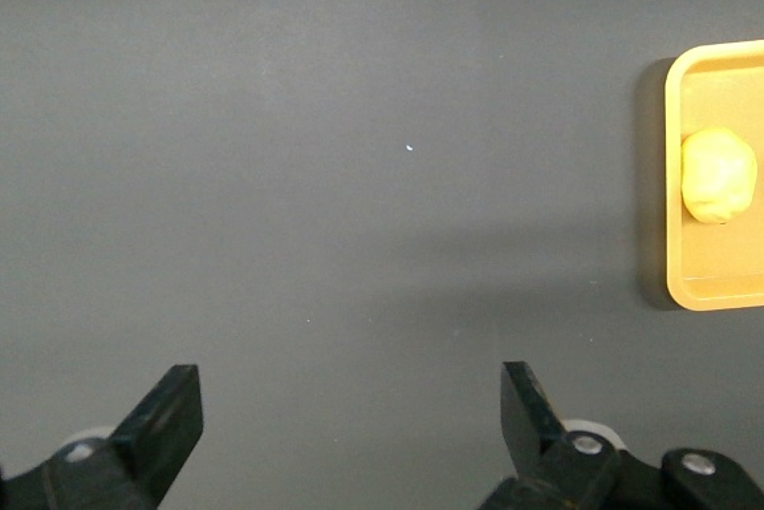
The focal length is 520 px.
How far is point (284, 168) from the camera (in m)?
0.532
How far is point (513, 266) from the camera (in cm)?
54.5
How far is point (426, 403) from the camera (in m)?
0.571
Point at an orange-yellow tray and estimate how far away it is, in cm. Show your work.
Pixel: (744, 86)
Edge pixels: (735, 44), (735, 307)
Span in pixels = 307 - 44 = 263 px
True span ≈ 26.2 cm
Depth = focal length × true span / span in pixels = 520 × 26.2 / 263 = 51.8 cm
